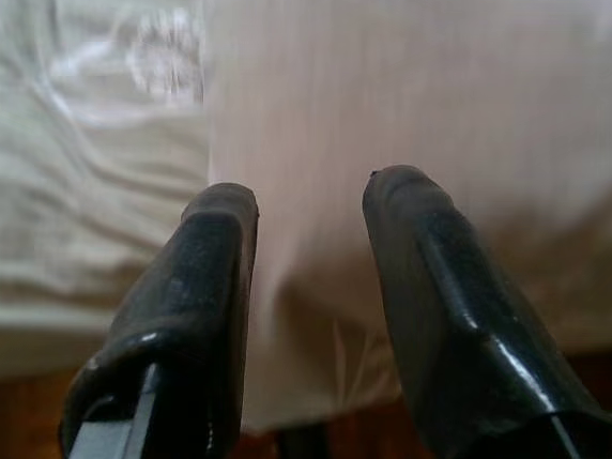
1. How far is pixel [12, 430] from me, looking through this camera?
85.3cm
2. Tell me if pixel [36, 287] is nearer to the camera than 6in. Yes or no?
no
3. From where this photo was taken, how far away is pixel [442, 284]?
6.0cm
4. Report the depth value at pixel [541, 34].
15.5cm
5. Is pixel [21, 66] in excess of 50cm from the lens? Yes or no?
no
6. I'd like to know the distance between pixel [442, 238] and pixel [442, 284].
0.8cm
